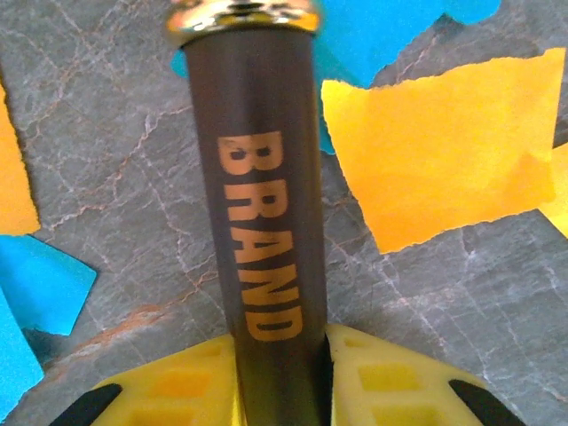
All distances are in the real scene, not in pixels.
The direct distance between point (139, 345) and point (437, 122) works out to 9.6 cm.
The distance between the camera and point (139, 345) comes out to 9.5 cm.
The distance from point (27, 304) to point (453, 83) is 12.1 cm.
Going straight from point (179, 336) to point (512, 200) covers 9.3 cm.
